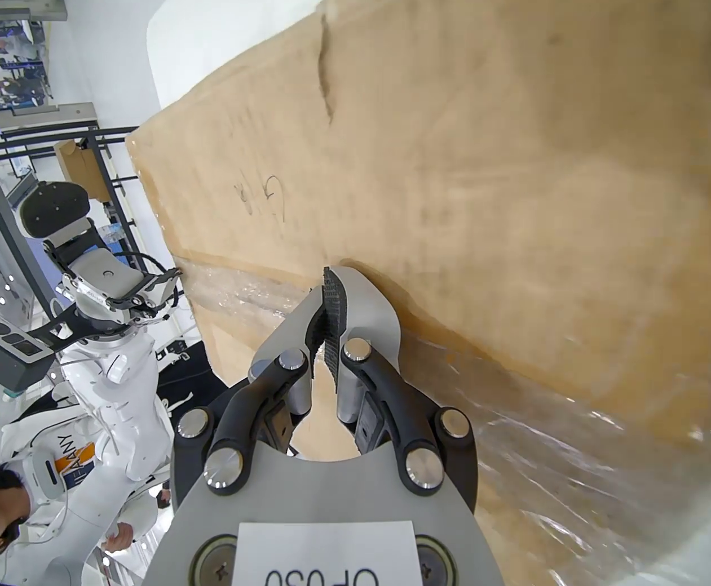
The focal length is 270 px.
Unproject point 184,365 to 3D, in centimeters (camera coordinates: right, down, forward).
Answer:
(-62.7, 26.3, 94.0)

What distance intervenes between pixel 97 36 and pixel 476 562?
3.607m

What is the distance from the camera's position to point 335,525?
54mm

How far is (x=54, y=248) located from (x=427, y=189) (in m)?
0.304

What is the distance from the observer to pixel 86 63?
6.933 feet

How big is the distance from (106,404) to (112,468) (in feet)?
0.772

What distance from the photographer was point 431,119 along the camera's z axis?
0.092 meters

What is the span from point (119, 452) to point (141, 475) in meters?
0.081

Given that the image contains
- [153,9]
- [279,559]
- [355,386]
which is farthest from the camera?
[153,9]

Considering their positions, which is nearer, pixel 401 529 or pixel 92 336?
pixel 401 529

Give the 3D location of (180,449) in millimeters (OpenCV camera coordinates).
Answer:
(-45, 40, 66)

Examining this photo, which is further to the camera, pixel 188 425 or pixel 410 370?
pixel 410 370

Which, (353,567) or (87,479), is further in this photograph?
(87,479)

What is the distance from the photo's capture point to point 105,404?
0.339 metres

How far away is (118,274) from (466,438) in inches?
12.21

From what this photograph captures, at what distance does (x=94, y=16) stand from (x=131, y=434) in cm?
338.1

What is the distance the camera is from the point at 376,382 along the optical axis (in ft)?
0.268

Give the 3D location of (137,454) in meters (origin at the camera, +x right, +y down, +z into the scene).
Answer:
(-0.395, 0.295, 0.453)

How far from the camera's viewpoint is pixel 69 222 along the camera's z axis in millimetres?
206

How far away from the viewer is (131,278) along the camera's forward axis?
241 mm

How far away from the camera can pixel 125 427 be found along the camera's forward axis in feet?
1.318

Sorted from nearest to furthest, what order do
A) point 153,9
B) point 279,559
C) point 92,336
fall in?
point 279,559
point 92,336
point 153,9

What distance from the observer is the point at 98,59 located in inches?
76.78
